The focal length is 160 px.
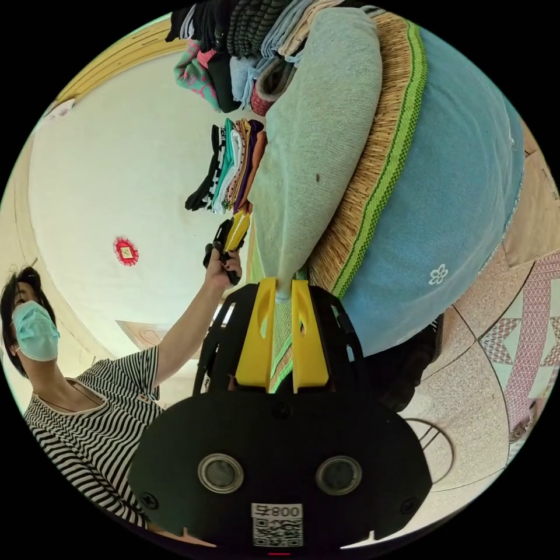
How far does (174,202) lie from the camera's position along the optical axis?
2.912 ft

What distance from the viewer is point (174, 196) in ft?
2.814

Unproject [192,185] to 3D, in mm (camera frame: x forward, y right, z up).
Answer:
(848, -573, 641)

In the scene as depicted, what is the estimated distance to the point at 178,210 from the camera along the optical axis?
0.936 meters

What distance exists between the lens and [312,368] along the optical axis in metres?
0.064

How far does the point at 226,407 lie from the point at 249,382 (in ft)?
0.052

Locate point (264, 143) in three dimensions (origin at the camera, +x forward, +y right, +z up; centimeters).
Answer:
(40.0, -5.4, 44.5)

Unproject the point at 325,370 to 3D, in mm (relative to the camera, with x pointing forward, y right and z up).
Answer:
(63, 19, -37)

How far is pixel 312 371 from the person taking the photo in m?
0.063

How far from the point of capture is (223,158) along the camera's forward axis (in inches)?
16.63

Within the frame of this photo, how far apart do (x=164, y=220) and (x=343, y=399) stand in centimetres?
132.6

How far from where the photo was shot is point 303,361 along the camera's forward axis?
0.067 m

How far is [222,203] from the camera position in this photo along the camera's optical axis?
0.517 m

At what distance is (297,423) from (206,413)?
30 mm

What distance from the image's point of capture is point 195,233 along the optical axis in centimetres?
109.3

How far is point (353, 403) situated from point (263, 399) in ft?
0.104

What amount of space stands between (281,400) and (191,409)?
32 millimetres
